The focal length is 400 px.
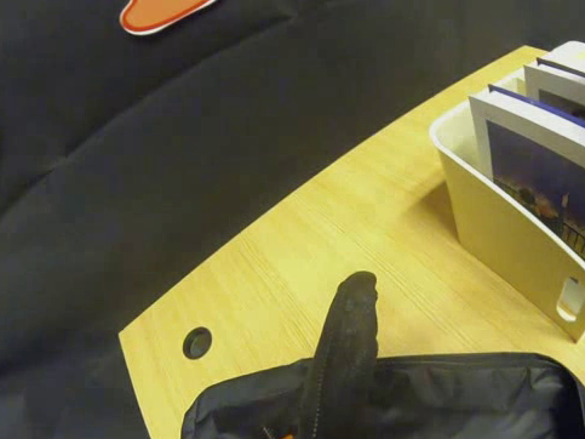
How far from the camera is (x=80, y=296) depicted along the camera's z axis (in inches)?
21.18

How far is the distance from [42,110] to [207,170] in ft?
0.821

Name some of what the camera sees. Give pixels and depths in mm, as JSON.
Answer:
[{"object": "tabletop", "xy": [371, 233], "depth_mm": 556}]

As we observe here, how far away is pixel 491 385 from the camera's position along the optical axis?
0.298 metres

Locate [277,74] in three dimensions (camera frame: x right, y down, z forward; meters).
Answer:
(-0.020, -0.224, 0.492)

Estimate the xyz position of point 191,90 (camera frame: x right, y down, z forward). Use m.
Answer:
(-0.121, -0.183, 0.441)

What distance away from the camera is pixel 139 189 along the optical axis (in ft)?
1.619

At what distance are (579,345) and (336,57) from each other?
528 mm

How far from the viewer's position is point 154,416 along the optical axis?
490 mm

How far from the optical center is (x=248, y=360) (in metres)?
0.490

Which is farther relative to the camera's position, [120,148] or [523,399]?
[120,148]

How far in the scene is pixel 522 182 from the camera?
323mm

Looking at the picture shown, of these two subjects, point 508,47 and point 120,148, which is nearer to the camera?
point 120,148

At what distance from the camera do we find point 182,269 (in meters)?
0.631

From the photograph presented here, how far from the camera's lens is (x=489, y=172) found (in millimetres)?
364

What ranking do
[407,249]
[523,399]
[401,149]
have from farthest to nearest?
[401,149]
[407,249]
[523,399]

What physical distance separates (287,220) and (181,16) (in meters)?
0.403

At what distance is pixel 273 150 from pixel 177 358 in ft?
1.282
